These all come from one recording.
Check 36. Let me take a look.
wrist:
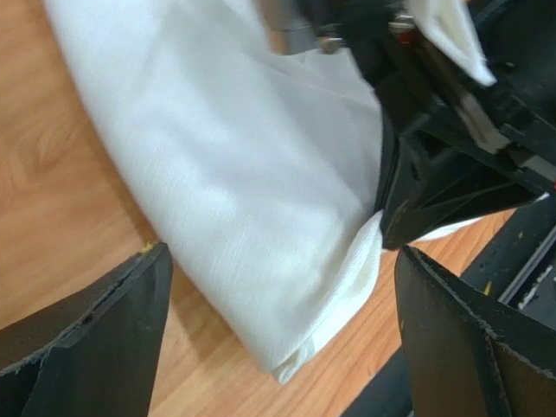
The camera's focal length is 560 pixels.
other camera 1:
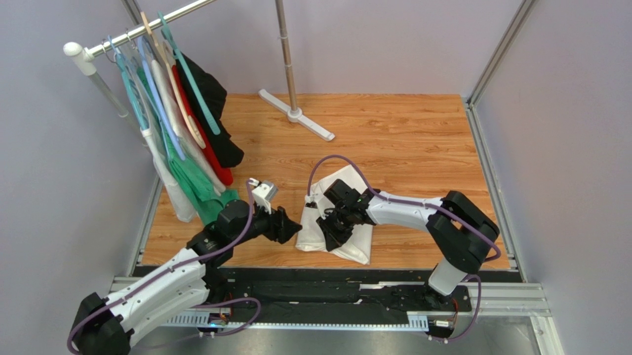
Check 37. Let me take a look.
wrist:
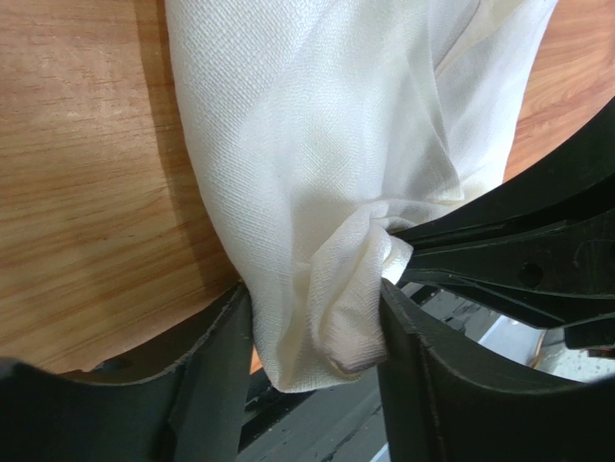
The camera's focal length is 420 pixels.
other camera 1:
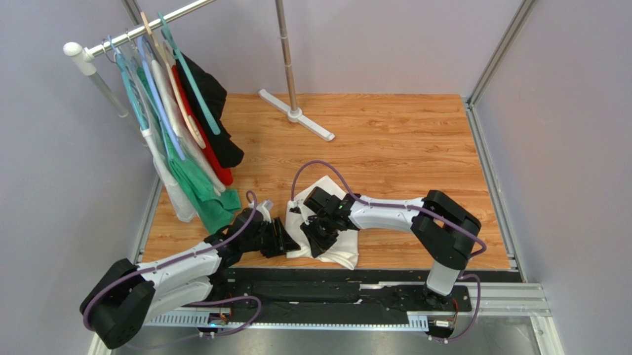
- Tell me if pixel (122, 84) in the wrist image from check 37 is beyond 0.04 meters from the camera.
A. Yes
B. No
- A
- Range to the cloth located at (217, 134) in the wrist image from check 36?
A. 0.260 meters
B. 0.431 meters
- A
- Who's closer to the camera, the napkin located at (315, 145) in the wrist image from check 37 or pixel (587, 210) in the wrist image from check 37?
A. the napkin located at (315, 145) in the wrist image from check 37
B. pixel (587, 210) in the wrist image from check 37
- B
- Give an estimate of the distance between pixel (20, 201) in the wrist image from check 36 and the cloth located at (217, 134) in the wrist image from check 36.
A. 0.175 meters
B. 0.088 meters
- B
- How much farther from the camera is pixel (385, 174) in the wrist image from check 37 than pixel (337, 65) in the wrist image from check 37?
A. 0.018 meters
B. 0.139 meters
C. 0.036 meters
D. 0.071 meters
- C
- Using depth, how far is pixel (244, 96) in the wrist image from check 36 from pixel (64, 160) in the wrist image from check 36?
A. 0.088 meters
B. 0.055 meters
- A
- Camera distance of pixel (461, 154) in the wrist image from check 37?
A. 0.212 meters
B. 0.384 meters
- A
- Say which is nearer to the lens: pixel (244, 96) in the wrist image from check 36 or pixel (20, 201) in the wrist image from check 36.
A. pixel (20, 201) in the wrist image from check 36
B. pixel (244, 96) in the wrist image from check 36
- A
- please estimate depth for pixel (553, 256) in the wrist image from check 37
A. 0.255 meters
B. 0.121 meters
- B
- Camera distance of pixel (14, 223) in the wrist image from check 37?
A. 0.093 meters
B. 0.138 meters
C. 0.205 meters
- A
